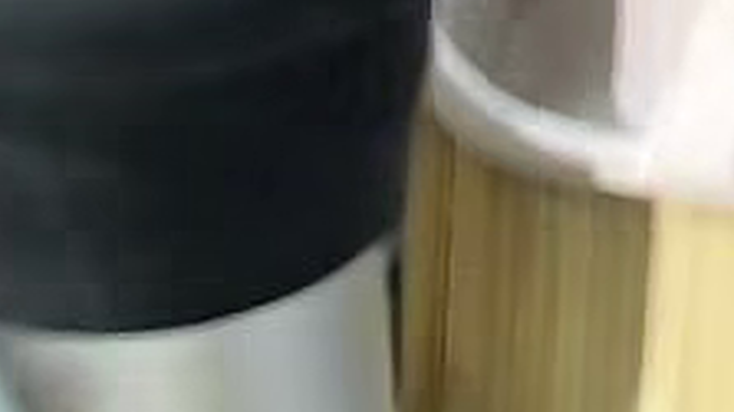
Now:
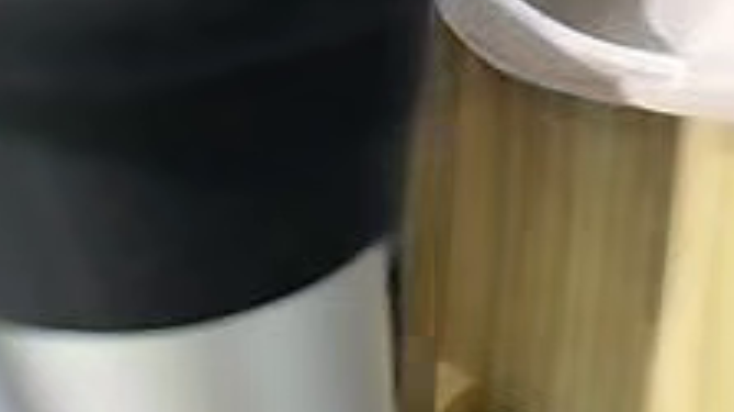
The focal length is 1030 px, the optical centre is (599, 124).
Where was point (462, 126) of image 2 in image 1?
[455, 212]
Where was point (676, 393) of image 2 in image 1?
out of view
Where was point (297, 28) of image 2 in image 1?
on the gripper
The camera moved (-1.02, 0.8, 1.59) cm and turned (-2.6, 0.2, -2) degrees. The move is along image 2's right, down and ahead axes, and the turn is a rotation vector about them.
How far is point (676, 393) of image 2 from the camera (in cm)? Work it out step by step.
Same point in image 1: out of view, so can't triangulate
Estimated depth ≈ 32.3 cm
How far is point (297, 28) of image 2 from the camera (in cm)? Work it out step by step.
Same point in image 1: it moves with the camera, so can't triangulate
Estimated depth ≈ 5.2 cm
